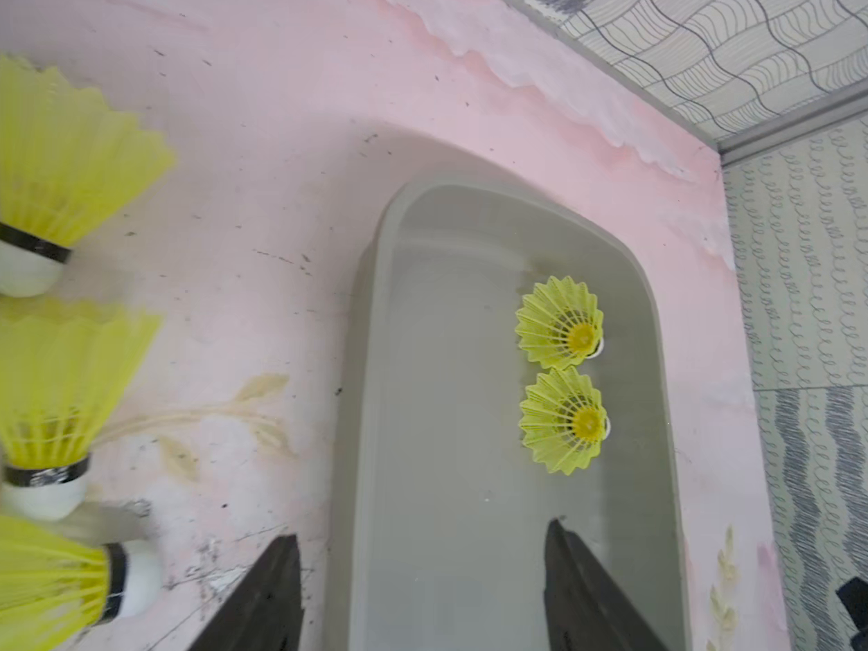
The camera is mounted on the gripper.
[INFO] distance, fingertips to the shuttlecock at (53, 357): 15.2 centimetres
